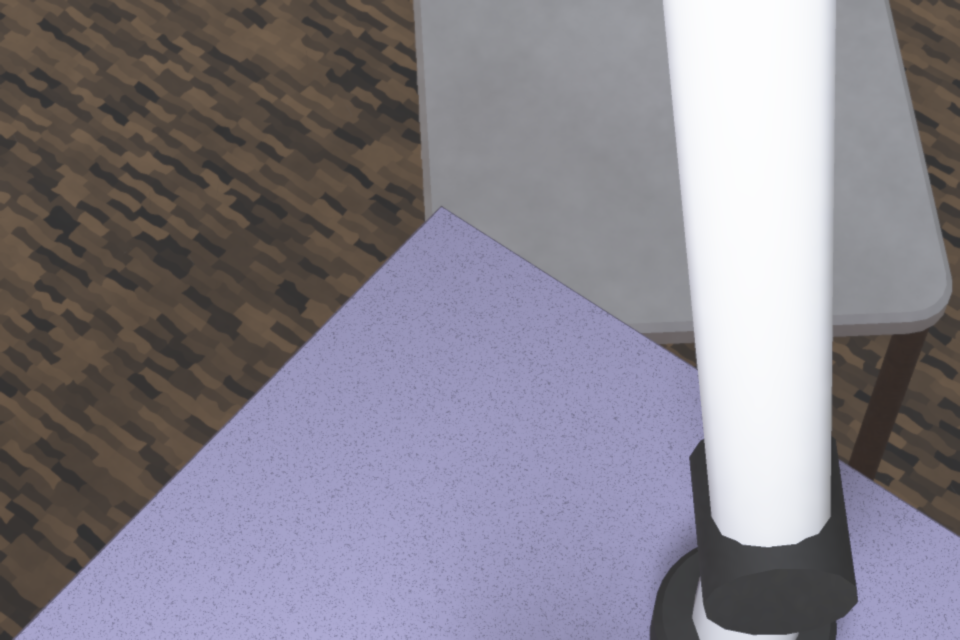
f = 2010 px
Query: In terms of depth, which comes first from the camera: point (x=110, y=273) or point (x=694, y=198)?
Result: point (x=694, y=198)
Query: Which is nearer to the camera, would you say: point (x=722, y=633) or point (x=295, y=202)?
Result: point (x=722, y=633)
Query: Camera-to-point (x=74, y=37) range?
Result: 2.43 meters
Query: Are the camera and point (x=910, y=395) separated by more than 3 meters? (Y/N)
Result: N
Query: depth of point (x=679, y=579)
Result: 1.03 meters
